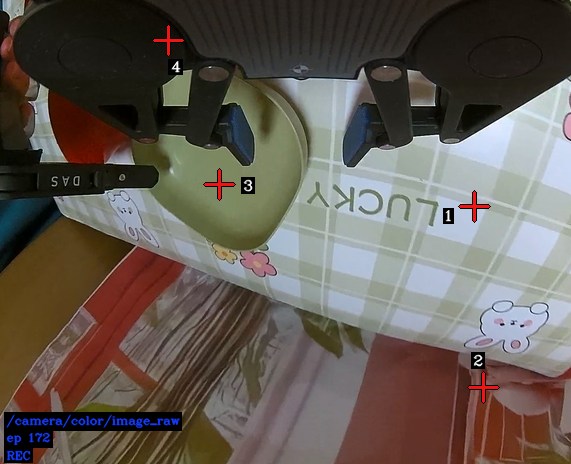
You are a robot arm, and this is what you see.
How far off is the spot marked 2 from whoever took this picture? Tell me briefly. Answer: 22.3 cm, roughly.
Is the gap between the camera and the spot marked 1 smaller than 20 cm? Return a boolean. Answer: True
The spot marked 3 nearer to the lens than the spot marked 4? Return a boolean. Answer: False
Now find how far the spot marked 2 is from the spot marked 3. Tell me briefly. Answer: Straight line: 33.8 cm.
